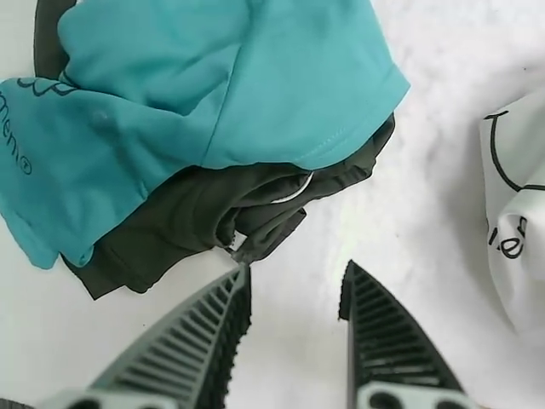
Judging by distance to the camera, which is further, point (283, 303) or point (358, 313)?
point (283, 303)

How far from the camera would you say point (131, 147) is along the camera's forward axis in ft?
0.65

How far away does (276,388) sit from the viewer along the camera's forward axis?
0.27 meters

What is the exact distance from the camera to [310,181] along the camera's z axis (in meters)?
0.22

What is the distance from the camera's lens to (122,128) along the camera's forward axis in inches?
7.50

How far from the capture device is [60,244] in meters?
0.24

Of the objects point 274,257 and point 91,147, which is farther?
point 274,257

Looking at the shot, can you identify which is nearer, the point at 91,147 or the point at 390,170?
the point at 91,147

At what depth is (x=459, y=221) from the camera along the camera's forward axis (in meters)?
0.24

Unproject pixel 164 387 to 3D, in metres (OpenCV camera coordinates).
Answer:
(-0.022, 0.038, 0.080)

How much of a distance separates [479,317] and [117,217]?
0.760ft

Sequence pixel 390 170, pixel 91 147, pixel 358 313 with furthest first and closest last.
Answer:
pixel 390 170 → pixel 91 147 → pixel 358 313

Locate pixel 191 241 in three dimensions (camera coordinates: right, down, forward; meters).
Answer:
(-0.050, 0.022, 0.235)

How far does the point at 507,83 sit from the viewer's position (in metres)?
0.23

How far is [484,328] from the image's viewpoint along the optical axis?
24.3 centimetres

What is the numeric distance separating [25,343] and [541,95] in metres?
0.41

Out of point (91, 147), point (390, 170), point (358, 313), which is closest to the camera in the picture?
point (358, 313)

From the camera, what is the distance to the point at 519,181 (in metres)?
0.23

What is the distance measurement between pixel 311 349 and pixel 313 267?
58 millimetres

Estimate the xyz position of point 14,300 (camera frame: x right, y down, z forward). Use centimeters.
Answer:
(-20.8, 7.6, 30.9)

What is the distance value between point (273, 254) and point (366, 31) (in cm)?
14.7

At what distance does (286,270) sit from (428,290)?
9.2cm

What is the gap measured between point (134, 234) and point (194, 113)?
10.0cm
